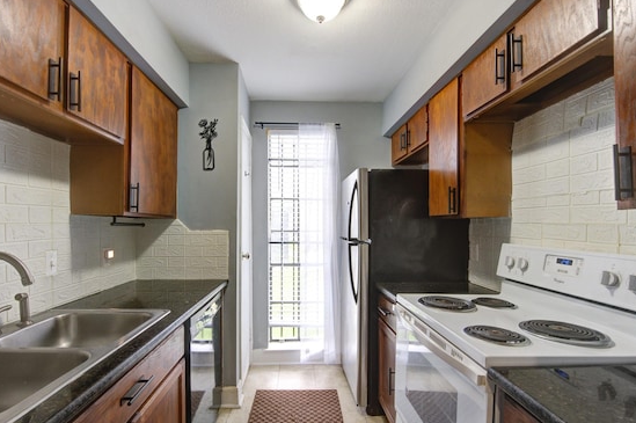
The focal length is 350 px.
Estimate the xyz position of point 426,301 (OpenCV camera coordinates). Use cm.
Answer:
(52, 44, 171)

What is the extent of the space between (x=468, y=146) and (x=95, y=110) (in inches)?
72.4

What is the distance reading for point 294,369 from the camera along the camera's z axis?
3.06 m

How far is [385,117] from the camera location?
3.28 meters

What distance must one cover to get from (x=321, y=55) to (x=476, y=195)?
138cm

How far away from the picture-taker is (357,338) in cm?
237

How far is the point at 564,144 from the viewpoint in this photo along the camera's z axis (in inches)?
65.1

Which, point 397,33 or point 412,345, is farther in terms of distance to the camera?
point 397,33

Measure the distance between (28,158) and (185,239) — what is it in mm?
1101

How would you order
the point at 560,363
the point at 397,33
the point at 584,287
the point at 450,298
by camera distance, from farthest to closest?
the point at 397,33 > the point at 450,298 > the point at 584,287 > the point at 560,363

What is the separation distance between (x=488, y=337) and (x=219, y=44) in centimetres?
221

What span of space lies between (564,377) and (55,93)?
5.97ft

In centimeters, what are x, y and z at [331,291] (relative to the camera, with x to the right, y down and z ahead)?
(12, 72, 312)

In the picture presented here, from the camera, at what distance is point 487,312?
159 cm

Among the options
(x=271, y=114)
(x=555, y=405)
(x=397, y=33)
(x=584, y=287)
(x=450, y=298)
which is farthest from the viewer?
(x=271, y=114)

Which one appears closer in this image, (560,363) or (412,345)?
(560,363)

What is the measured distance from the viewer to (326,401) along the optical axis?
2.50m

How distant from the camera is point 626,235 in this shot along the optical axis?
4.42 ft

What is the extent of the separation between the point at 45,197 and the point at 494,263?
2.39 m

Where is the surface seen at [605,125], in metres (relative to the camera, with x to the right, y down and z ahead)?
(1.12, -0.33, 1.45)

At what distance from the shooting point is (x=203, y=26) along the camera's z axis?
205 centimetres

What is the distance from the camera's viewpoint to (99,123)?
1.50m

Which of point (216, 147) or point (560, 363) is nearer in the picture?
point (560, 363)
